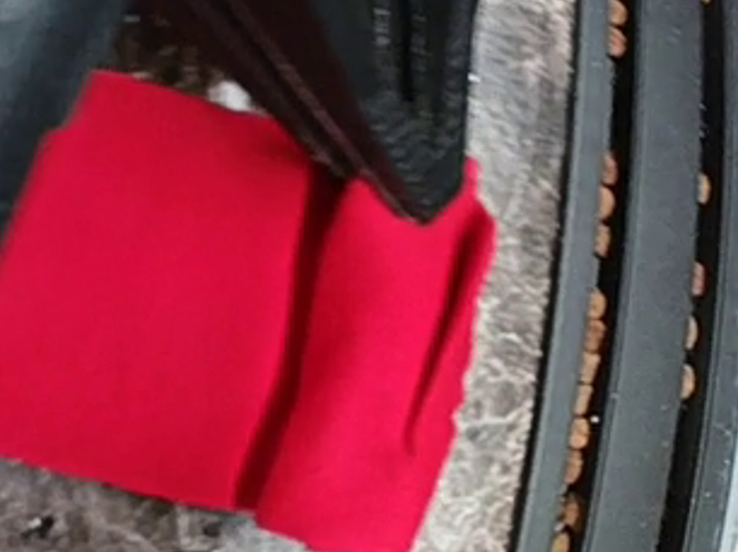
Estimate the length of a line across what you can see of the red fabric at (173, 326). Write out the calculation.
True size ≈ 7.7 cm
Opposite edges: (125, 488), (238, 114)
Size in pixels = √((238 − 125)² + (488 − 114)²) = 391 px
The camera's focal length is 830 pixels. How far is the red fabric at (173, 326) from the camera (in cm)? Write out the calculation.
Depth = focal length × true size / size in pixels = 830 × 7.7 / 391 = 16.3 cm
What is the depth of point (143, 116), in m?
0.164
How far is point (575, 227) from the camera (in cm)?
18.2
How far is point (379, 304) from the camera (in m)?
0.147
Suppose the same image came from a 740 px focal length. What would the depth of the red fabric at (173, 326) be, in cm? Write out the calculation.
Depth = focal length × true size / size in pixels = 740 × 7.7 / 391 = 14.6 cm
